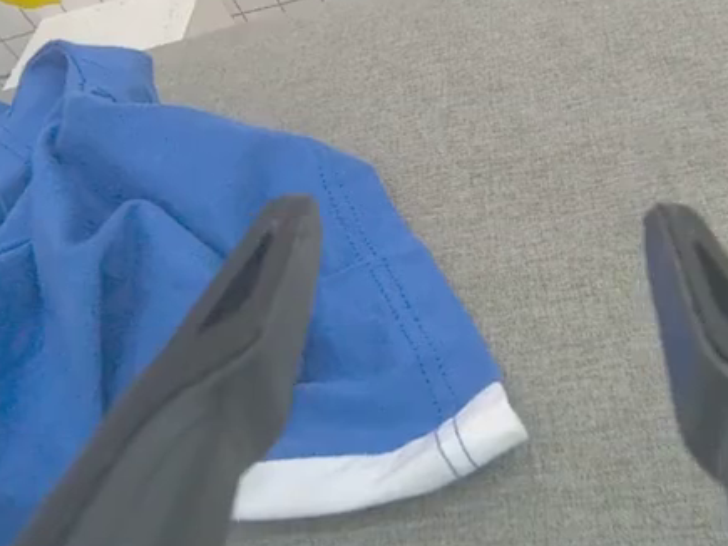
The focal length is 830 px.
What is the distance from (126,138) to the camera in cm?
24.7

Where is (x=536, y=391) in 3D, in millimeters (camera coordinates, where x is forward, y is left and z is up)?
(216, -45, -30)

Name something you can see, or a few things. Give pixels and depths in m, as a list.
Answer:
- shorts (19, 300): 0.240 m

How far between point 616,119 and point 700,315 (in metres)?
0.185

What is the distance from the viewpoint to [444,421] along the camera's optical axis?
0.667ft

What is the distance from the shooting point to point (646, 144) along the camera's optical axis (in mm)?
250

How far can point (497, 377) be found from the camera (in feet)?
0.681

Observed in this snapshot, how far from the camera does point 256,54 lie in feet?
1.227

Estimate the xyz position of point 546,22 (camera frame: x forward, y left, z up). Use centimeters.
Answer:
(31.1, -7.2, 9.8)

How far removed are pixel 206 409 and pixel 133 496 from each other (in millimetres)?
11

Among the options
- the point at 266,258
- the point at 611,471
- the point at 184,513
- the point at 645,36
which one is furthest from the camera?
the point at 645,36

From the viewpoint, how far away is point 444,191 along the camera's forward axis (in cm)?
26.9

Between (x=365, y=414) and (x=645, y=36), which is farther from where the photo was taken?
(x=645, y=36)

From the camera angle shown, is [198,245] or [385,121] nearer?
[198,245]

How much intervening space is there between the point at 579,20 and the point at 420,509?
0.633ft

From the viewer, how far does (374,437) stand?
0.208m

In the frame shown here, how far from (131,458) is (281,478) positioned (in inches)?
5.46

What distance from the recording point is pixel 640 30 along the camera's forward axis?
0.944 feet
